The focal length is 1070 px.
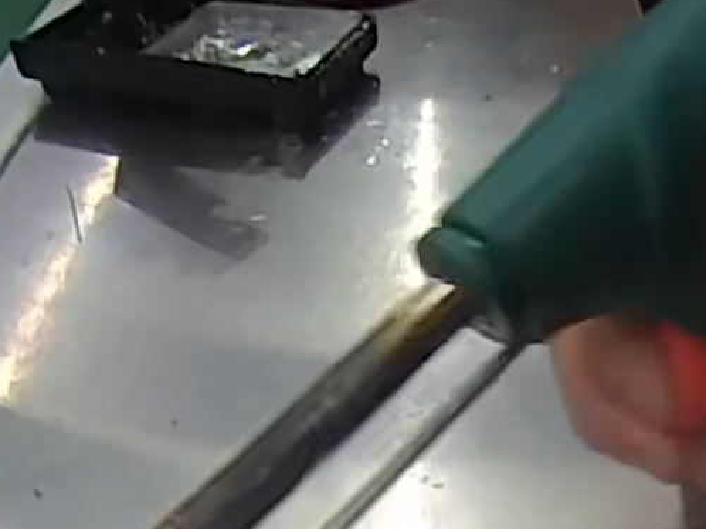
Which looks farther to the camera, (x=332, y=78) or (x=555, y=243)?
(x=332, y=78)

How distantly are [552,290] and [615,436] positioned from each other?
0.145 feet

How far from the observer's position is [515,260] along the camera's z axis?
201 millimetres

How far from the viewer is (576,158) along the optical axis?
20.8 centimetres

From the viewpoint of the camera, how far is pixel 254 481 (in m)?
0.191

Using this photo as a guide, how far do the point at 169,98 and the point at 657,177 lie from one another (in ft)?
1.095

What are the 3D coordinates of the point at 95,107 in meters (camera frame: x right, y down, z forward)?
(-0.128, -0.079, 0.537)

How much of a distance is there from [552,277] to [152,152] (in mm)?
363

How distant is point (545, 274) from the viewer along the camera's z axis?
206 millimetres

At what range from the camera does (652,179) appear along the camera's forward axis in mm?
215

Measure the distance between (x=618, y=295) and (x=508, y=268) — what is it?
2.9 centimetres

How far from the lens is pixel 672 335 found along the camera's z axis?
0.737 ft

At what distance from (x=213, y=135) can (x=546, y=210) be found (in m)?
0.324

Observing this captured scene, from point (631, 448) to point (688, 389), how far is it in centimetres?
1.8

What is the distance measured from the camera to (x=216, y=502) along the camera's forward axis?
7.51 inches

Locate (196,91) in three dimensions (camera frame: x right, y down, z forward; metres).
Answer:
(-0.072, -0.080, 0.497)

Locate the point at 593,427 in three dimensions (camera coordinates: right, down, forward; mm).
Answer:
(52, 35, 233)

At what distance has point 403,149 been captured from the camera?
1.509 ft

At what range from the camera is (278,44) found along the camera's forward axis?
53.6 centimetres
